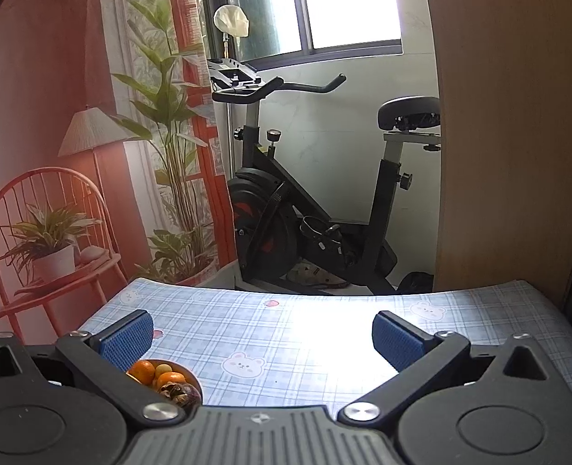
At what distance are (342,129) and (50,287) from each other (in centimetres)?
125.0

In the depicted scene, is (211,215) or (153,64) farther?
(211,215)

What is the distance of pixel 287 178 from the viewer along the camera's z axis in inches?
51.02

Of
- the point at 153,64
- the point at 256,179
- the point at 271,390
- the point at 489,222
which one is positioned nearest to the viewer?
the point at 271,390

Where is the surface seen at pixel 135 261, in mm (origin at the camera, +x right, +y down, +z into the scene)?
(-509, 100, 1092)

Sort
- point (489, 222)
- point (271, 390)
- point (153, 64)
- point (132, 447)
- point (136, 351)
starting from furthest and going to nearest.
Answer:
point (153, 64)
point (489, 222)
point (271, 390)
point (136, 351)
point (132, 447)

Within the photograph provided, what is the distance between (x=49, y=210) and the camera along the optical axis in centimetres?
82.4

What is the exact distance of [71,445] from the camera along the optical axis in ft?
0.132

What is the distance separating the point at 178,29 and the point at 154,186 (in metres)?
0.581

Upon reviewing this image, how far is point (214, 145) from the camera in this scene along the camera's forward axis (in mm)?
1268

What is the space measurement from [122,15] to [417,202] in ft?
4.227

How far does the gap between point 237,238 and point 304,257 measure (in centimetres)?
31.2

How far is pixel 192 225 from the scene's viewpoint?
125.6 cm

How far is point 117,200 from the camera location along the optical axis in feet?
3.297

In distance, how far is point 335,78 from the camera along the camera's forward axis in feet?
4.306

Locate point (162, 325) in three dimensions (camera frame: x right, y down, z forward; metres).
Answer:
(-0.231, 0.178, 0.606)

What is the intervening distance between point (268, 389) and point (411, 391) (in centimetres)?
43.1

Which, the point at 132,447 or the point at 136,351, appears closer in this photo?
the point at 132,447

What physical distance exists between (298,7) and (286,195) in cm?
93.6

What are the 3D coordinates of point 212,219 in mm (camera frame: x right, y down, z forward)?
(-286, -50, 1318)

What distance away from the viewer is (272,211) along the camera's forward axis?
4.429 feet

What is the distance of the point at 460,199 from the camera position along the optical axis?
24.52 inches

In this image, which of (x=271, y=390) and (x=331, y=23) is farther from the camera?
(x=331, y=23)
